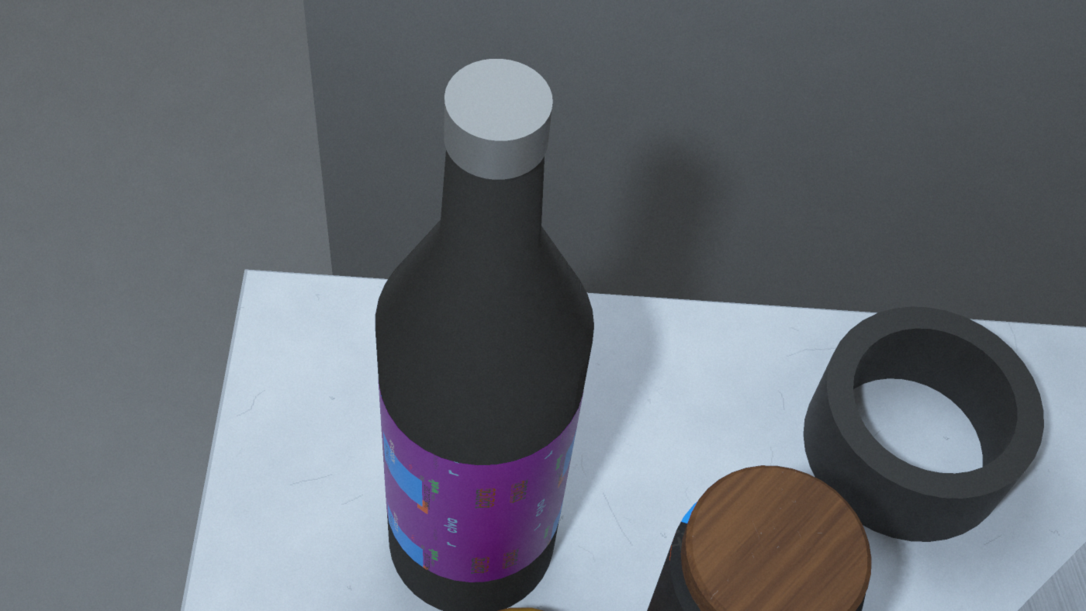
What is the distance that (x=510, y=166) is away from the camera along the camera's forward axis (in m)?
0.385

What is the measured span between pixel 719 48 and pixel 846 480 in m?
0.391

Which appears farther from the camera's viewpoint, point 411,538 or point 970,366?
point 970,366

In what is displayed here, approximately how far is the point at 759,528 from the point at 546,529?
0.114m

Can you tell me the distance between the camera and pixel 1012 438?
2.058 feet

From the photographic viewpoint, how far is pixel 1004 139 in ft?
3.284

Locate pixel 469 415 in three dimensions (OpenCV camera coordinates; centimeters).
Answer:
(-2.4, 3.7, 45.9)

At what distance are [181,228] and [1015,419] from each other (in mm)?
1361

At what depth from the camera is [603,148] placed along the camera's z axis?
3.366ft

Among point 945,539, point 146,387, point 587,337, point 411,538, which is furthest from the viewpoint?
point 146,387

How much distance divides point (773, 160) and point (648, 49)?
0.499 ft

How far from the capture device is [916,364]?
68.3cm

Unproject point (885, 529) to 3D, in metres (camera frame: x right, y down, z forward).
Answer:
(0.160, 0.105, 0.645)

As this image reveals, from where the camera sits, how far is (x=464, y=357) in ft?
1.463

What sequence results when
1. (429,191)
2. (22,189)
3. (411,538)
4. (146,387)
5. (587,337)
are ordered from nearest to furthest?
1. (587,337)
2. (411,538)
3. (429,191)
4. (146,387)
5. (22,189)

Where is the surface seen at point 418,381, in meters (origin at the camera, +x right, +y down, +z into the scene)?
(-0.041, 0.025, 0.458)

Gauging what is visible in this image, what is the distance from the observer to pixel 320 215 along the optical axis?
1.826 m

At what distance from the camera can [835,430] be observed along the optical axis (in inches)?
24.74

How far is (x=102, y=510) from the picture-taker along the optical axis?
158.1 centimetres

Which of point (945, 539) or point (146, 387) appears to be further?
point (146, 387)

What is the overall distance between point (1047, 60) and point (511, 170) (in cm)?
65.8

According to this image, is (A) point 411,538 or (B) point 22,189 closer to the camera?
(A) point 411,538

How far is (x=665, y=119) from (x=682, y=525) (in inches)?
21.12
